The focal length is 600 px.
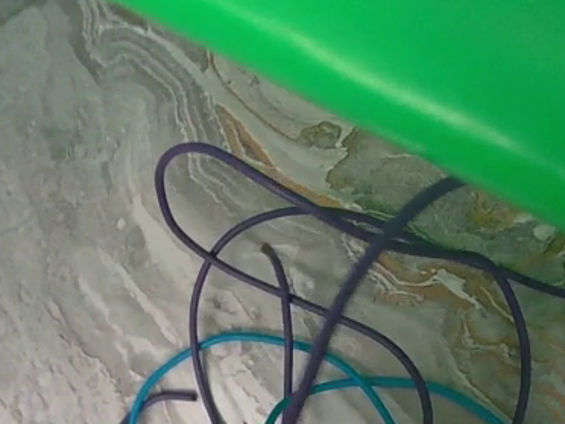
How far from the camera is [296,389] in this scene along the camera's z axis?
135 mm

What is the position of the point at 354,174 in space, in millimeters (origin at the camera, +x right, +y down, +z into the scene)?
(17, -9, 139)

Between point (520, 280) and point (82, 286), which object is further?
point (82, 286)

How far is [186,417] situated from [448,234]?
0.076m

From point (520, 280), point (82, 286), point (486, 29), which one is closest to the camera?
point (486, 29)

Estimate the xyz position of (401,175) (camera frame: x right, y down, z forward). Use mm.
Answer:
(27, -8, 136)

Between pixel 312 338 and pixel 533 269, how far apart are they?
0.050 meters

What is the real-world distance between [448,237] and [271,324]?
4.5 cm

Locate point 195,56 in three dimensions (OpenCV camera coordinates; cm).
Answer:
(-2.2, -3.9, 15.5)

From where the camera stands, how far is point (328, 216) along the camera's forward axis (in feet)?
0.456

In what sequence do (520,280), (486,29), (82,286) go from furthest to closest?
(82,286), (520,280), (486,29)

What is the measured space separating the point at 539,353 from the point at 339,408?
45 mm

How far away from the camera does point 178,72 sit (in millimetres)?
155

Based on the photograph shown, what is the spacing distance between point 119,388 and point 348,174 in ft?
0.260

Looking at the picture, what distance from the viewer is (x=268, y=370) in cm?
13.8

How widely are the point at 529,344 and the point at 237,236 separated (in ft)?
0.229

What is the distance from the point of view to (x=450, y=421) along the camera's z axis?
12.5cm

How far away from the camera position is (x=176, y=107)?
0.154m

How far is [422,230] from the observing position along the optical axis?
0.133m

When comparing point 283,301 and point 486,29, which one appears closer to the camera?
point 486,29

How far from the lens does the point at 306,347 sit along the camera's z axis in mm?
136

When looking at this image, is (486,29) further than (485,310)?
No

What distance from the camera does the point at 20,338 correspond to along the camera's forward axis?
15.9 centimetres
